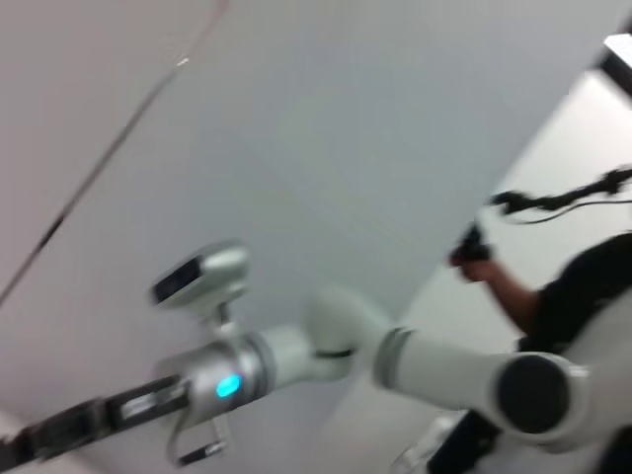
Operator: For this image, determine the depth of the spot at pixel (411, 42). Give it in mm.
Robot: 662 millimeters
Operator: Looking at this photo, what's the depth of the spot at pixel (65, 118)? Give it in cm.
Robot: 61.1 centimeters
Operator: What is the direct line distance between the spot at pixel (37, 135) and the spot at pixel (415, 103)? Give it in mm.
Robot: 398 millimeters
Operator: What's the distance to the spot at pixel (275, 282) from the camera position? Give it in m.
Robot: 0.668 meters
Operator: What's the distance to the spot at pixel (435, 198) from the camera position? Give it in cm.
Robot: 69.1 centimeters
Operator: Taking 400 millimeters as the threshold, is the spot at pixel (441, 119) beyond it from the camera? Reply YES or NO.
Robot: YES
